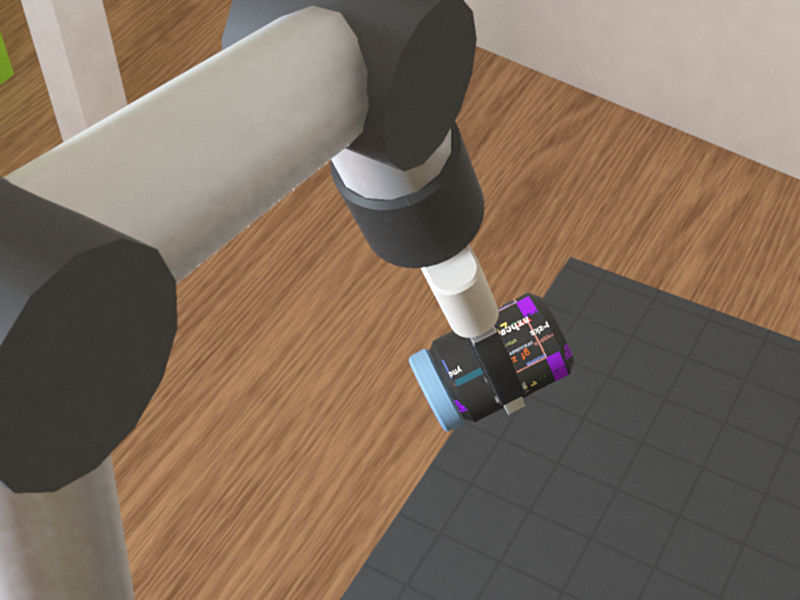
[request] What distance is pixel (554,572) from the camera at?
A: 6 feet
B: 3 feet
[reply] B
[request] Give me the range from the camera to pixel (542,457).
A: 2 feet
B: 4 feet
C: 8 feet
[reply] B
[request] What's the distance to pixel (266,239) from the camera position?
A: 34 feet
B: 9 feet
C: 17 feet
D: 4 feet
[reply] B
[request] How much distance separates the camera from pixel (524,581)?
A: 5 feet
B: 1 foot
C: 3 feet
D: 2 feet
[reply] C
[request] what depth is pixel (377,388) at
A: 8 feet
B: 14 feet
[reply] A
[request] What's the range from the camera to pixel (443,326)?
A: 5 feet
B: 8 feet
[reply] B
